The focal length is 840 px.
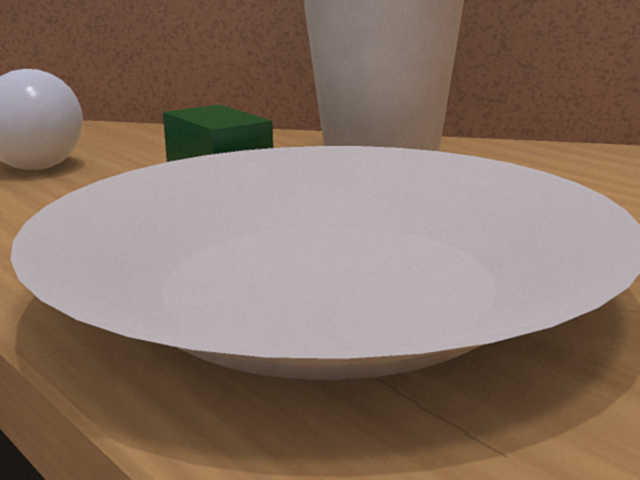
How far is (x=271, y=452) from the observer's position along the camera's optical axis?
0.16 meters

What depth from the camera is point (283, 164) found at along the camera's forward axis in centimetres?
29.4

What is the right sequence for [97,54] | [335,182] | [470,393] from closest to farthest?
[470,393] < [335,182] < [97,54]

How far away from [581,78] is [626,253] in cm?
21.0

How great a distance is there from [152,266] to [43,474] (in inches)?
2.51

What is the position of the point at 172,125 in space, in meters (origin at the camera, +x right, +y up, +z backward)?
(-0.057, 0.044, -0.325)

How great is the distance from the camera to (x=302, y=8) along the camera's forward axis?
412 millimetres

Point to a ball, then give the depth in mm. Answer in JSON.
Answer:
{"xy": [37, 119], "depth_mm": 340}

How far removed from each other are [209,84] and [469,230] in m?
0.22

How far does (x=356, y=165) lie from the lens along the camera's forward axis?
0.29m

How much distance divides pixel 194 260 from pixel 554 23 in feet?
0.74

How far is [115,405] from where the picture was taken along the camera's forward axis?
0.588 ft

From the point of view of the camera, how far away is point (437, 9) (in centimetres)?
30.8

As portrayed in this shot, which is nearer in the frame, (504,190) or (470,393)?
(470,393)

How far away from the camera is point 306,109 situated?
42.8cm

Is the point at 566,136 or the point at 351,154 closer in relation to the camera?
the point at 351,154

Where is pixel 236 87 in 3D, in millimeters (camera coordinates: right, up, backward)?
(-43, 79, -434)

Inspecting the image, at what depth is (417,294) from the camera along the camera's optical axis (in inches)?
8.76
